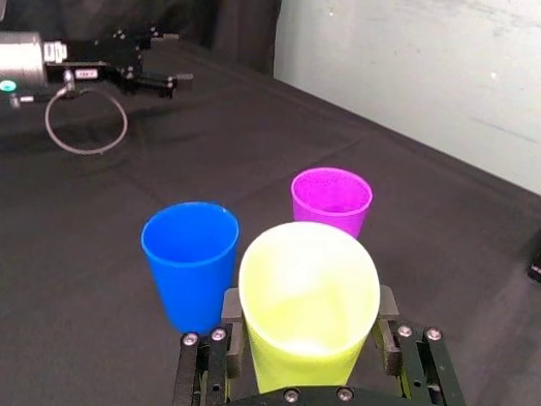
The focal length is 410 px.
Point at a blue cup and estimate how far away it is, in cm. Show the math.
Position in the image: (189, 241)
Endpoints: (176, 328), (195, 203)
Span in pixels = √((195 − 176)² + (328 − 203)²) = 126 px
Physical span ≈ 9.2 cm
Distance from the camera = focal length × physical span / span in pixels = 410 × 9.2 / 126 = 29.9 cm
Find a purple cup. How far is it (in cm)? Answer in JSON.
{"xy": [329, 195], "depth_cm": 36.2}
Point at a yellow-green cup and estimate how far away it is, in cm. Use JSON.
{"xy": [309, 278], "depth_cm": 18.4}
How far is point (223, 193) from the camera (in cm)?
44.9
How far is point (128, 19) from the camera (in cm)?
84.9
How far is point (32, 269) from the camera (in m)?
0.342
